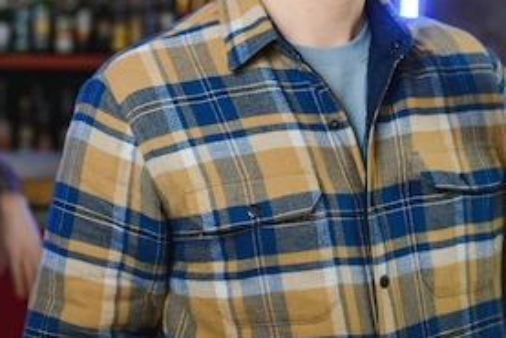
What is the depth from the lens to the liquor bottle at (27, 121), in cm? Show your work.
Opposite edges: (25, 93), (25, 150)
Real size parallel to the image plane ≈ 28.2 cm
Apparent size = 150 - 93 = 57 px
Focal length ≈ 1030 px
Depth = focal length · real size / apparent size = 1030 · 28.2 / 57 = 509.6 cm
